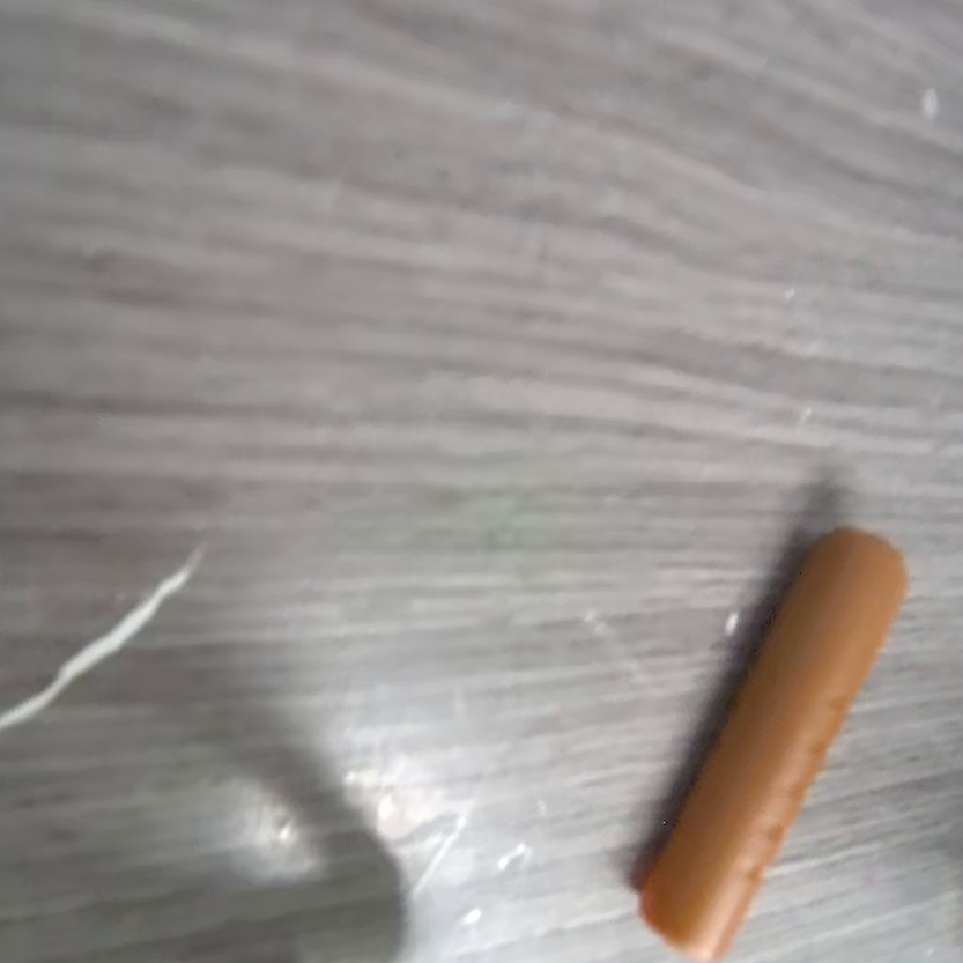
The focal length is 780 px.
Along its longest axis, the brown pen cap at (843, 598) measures 5.8 cm.
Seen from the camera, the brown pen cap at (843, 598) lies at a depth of 9.9 cm.
